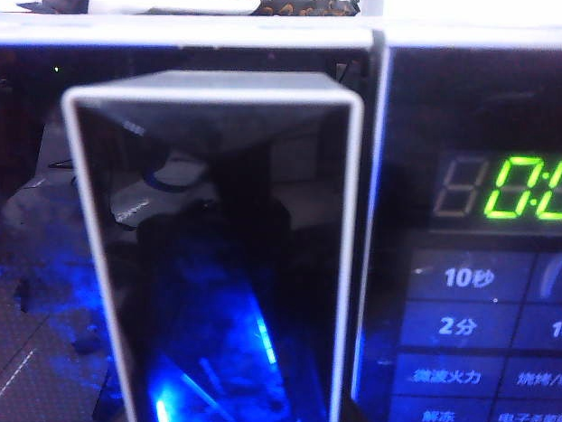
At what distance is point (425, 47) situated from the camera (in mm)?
76

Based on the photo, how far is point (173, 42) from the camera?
0.245 feet

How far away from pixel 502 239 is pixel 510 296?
1.6 cm

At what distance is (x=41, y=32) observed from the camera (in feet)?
0.251

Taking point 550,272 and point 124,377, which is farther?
point 550,272

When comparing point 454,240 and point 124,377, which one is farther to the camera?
point 454,240

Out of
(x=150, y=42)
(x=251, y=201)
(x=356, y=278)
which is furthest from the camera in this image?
(x=356, y=278)

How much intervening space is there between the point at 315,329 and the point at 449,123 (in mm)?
49

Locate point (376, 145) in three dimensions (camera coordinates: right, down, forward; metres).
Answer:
(0.020, -0.014, 0.084)

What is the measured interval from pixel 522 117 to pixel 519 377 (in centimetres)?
6.8

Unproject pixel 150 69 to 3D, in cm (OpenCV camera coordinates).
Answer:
(-2.4, -2.6, 7.5)

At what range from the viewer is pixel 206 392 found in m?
0.067

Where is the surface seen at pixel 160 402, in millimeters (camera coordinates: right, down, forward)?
(-20, 32, 69)

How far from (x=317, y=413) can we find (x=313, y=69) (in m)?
0.061

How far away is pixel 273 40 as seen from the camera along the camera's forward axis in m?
0.075

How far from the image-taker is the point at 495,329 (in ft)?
0.331

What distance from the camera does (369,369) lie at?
10.7cm

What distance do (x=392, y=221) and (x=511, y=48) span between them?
4.0cm

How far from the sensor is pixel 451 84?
0.079 meters

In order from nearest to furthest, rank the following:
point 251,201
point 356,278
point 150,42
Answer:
point 251,201 → point 150,42 → point 356,278

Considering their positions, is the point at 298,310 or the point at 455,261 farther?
the point at 455,261

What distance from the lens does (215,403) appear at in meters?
0.068
